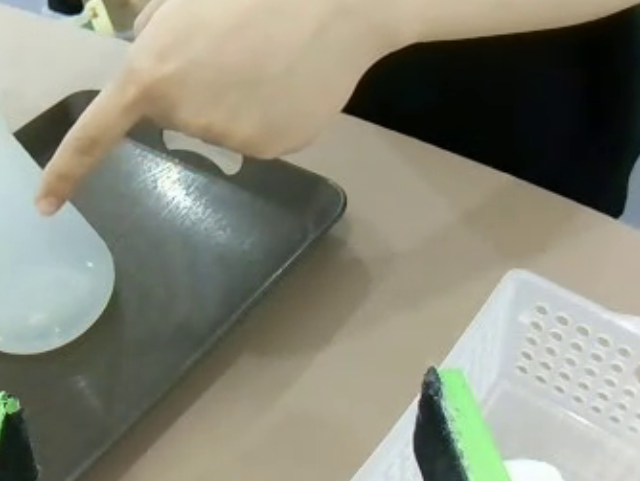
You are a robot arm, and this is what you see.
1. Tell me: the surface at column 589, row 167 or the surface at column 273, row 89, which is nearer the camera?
The surface at column 273, row 89.
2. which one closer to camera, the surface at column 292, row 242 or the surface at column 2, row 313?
The surface at column 2, row 313.
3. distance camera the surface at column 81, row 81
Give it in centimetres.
62.7 centimeters.
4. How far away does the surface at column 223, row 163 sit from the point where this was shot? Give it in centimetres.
51.5 centimeters.
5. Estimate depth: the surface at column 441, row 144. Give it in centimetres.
59.4 centimeters.
